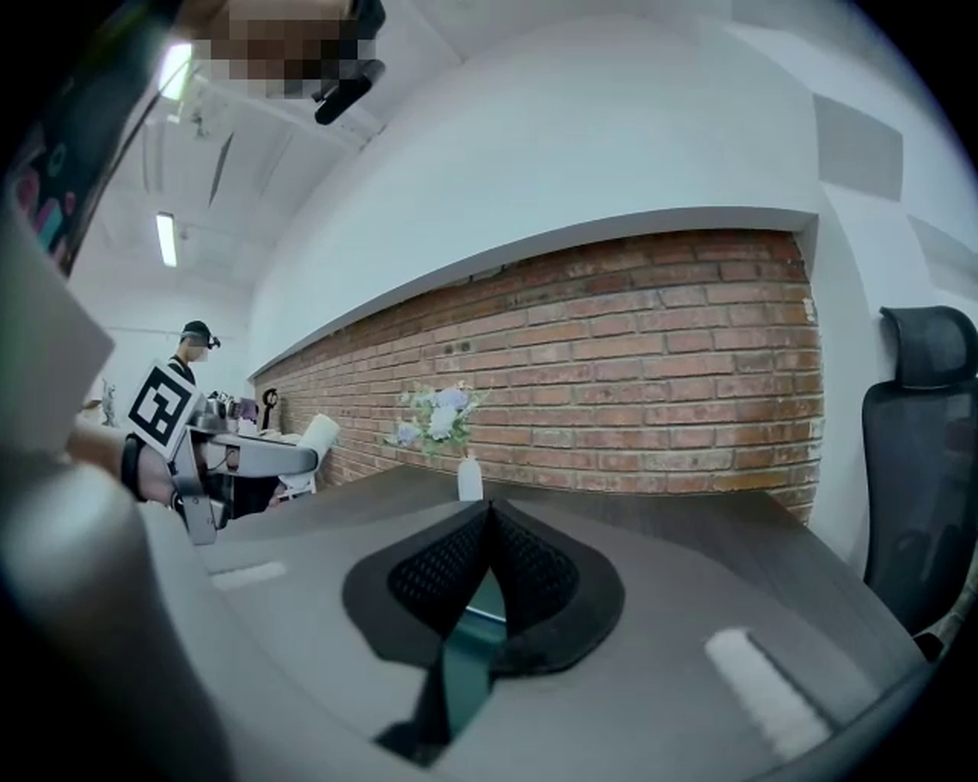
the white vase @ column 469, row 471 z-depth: 0.546m
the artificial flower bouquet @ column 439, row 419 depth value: 0.476m
